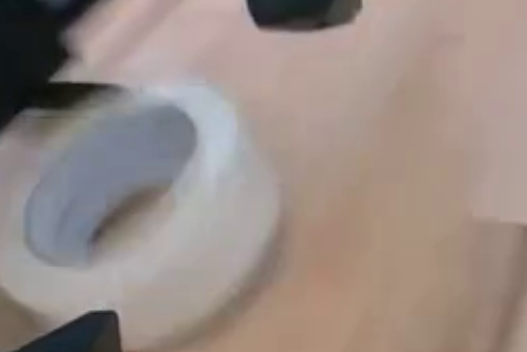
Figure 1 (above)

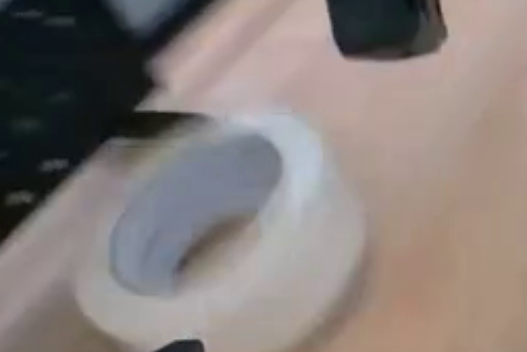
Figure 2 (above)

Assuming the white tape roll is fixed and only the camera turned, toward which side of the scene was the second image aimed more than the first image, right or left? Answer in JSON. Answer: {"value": "left"}
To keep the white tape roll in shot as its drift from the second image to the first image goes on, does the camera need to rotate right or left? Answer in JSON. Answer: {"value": "left"}
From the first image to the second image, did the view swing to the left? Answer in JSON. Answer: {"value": "yes"}
